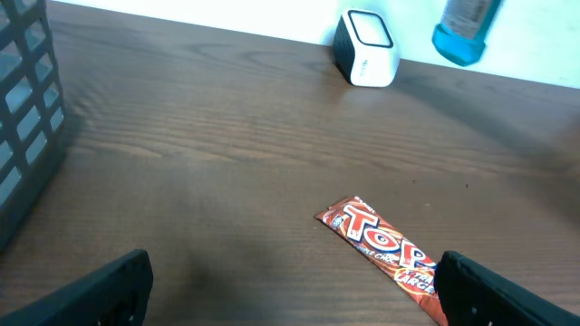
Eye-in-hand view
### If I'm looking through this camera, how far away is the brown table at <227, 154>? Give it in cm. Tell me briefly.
About 32.5 cm.

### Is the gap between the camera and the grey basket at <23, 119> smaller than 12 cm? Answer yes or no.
no

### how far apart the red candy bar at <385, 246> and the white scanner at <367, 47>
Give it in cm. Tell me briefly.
It's about 33.1 cm.

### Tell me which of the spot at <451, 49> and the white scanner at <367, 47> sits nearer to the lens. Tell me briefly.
It's the spot at <451, 49>.

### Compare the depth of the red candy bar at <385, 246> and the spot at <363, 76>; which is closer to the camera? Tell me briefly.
The closer one is the red candy bar at <385, 246>.

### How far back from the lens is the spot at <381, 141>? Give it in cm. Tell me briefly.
That's 40.6 cm.

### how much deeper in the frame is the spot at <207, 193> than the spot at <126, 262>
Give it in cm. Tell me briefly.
Looks like 19.8 cm.

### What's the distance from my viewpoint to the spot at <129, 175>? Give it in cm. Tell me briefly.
That's 27.7 cm.

